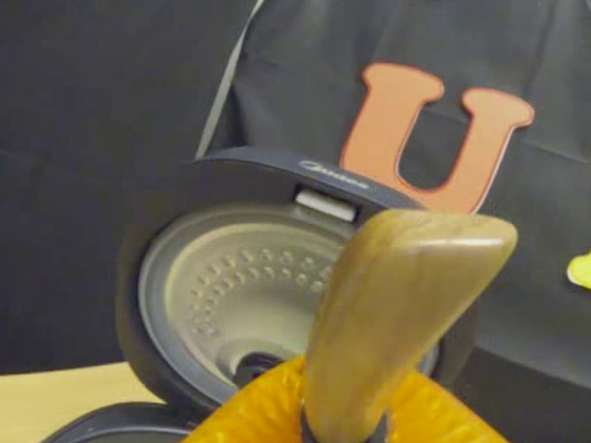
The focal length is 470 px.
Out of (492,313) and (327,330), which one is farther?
(492,313)

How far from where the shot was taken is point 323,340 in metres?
0.098

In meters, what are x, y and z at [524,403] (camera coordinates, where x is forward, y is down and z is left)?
(0.615, 0.339, -0.351)

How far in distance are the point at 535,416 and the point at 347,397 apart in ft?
2.278

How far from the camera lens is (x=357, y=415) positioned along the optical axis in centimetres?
10.0

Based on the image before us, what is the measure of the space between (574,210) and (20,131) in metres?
1.014

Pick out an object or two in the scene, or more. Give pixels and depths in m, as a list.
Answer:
- spoon (402,301): 0.089 m

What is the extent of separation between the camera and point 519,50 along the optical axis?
0.667 metres

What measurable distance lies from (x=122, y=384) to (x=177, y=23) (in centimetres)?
76.2

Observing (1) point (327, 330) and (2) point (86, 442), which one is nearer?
(1) point (327, 330)

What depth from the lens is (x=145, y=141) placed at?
871mm

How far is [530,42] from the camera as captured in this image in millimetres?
660

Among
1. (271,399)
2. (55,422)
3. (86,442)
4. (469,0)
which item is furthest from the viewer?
(469,0)

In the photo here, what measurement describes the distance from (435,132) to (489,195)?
14.7cm

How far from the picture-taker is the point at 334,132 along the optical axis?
772mm

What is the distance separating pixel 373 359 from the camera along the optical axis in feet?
0.311

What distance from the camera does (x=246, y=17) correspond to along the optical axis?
82.8cm

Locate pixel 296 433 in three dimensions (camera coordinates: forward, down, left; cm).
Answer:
(10.1, 5.9, 0.1)
